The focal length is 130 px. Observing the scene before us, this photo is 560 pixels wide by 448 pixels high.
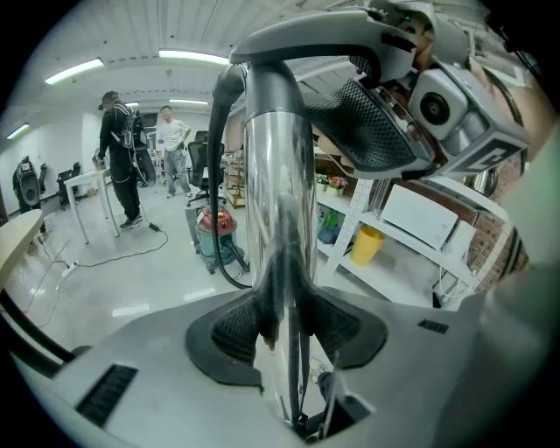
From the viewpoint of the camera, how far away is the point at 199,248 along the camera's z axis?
101.5 cm

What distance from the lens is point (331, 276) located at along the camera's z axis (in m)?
1.076

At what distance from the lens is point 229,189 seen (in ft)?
8.195

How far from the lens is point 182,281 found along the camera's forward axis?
77.3 centimetres

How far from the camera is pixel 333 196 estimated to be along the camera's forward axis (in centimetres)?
126.4

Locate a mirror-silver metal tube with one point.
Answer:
(272, 193)

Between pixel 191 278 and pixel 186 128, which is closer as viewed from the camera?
pixel 191 278

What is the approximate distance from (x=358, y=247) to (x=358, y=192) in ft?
1.386

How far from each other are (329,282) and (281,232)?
111.8 centimetres

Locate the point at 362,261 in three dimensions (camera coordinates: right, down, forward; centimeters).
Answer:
(63.9, 29.8, 96.4)

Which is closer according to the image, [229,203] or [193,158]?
[193,158]

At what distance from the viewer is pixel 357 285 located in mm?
998

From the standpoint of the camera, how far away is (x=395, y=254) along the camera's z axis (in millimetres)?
1197

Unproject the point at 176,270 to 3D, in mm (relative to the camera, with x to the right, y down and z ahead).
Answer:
(-834, 360, 834)

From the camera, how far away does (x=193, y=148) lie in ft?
4.699

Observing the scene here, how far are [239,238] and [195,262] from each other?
0.535 m

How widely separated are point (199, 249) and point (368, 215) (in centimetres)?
138.8

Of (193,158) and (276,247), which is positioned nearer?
(276,247)
